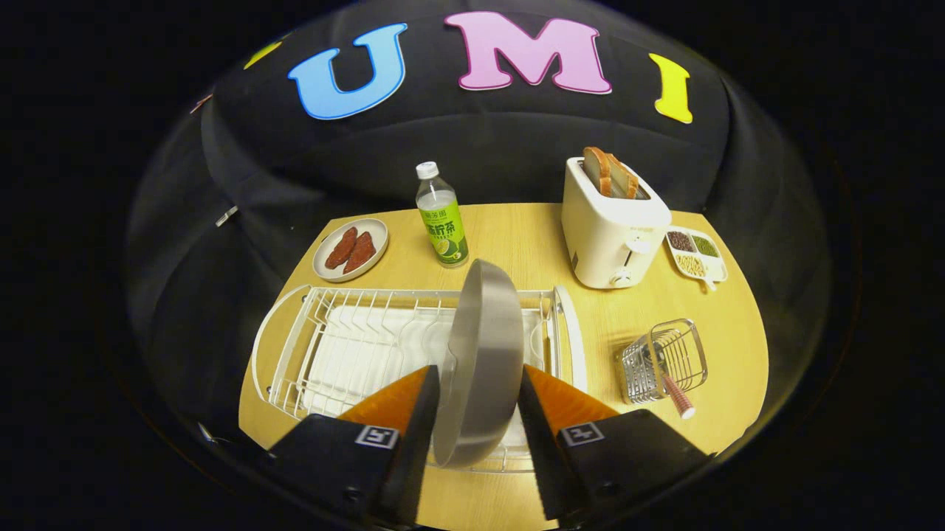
**Question:** Does the green-labelled bottle fit in 27 millimetres of space side to side? Format: JSON
**Answer:** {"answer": false}

**Question:** Depth-wise, the white toaster or the green-labelled bottle: which comes first? Format: JSON
**Answer:** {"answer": "white toaster"}

**Question:** Tell me how far into the scene the wooden table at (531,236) sits, measured from the camera. [millimeters] Format: JSON
**Answer:** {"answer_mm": 470}

